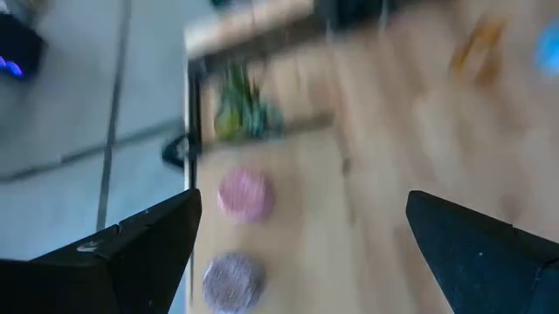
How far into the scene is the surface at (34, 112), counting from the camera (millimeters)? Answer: 2320
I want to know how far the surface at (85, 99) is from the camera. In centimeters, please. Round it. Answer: 214
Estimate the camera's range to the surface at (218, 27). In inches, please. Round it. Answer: 27
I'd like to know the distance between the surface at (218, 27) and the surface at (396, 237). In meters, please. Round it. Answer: 0.61
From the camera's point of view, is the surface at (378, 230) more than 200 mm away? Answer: Yes
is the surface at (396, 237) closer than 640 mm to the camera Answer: Yes
